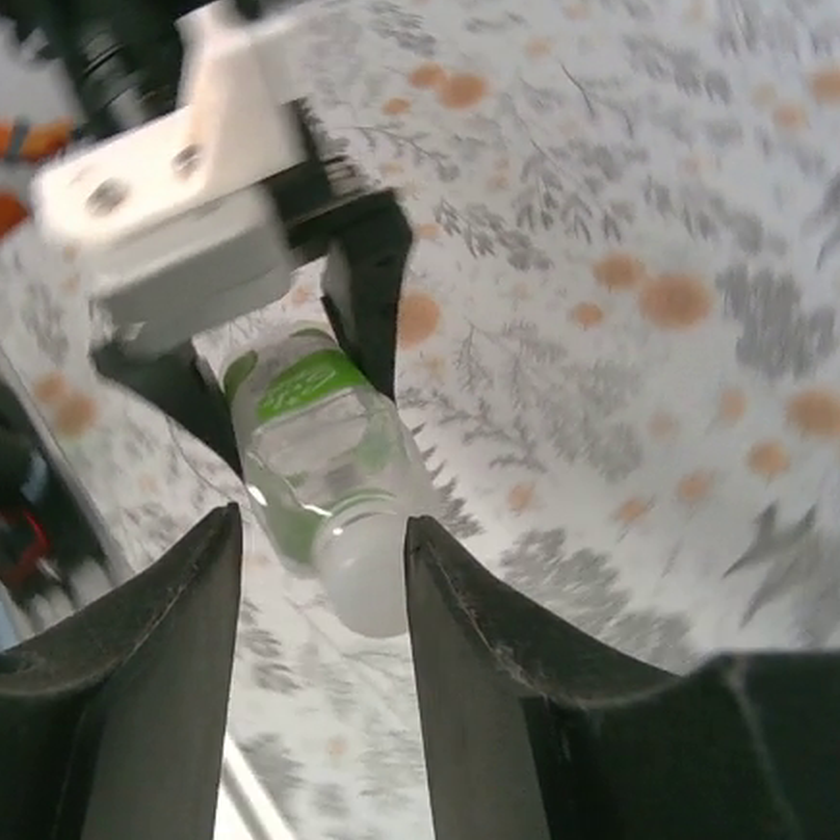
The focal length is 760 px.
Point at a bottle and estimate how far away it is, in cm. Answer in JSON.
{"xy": [338, 480], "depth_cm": 22.4}
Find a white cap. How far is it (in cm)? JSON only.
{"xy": [359, 546], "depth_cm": 19.8}
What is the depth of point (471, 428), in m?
0.48
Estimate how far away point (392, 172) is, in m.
0.60
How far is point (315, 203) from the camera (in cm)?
16.5
